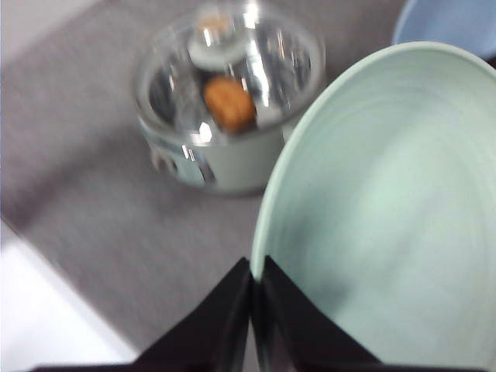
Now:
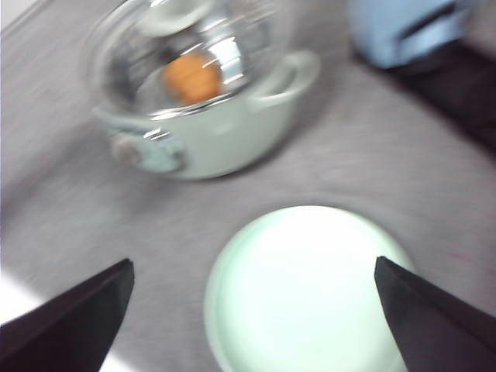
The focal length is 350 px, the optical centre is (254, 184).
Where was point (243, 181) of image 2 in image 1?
hidden
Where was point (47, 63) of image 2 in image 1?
[95, 59]
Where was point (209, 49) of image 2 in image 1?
[248, 74]
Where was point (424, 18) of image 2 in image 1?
hidden
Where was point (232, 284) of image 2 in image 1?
hidden
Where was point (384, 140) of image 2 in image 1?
hidden
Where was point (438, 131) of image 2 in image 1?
hidden
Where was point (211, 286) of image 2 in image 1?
hidden
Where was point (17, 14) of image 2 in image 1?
[70, 6]
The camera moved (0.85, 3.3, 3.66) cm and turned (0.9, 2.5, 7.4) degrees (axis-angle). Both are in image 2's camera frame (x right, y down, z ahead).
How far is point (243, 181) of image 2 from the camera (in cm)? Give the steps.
In image 1: hidden, so can't triangulate
Estimated depth ≈ 45.5 cm
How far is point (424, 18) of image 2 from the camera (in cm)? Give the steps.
In image 1: hidden, so can't triangulate
Estimated depth ≈ 44.2 cm
